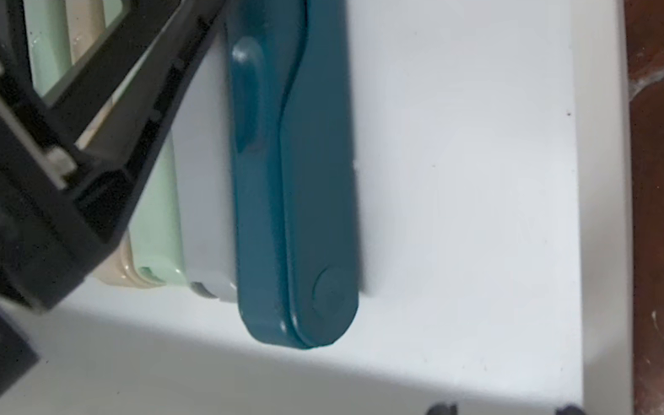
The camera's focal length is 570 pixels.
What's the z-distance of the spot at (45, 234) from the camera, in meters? 0.124
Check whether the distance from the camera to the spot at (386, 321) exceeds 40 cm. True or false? False
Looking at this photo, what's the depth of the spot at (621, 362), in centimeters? 8.9
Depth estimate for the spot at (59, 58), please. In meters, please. 0.258
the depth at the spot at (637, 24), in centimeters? 13.9
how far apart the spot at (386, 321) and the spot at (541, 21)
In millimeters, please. 112
